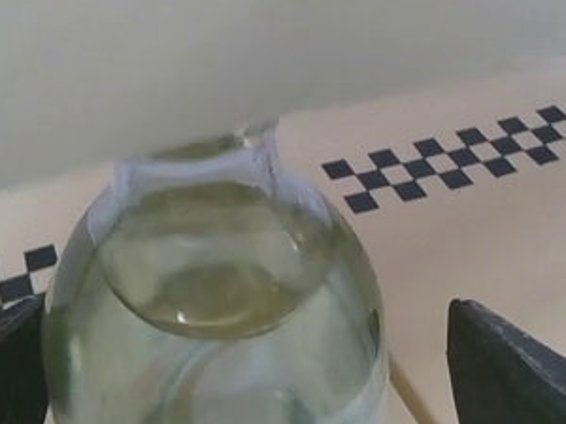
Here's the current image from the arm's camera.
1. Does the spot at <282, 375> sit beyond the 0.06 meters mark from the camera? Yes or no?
yes
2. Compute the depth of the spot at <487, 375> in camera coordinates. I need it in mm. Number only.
120
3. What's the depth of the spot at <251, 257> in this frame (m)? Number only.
0.119
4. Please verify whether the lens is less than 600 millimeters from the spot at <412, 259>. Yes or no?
yes
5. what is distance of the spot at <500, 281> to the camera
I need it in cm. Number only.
29.0
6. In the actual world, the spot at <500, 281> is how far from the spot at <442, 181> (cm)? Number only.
6.4
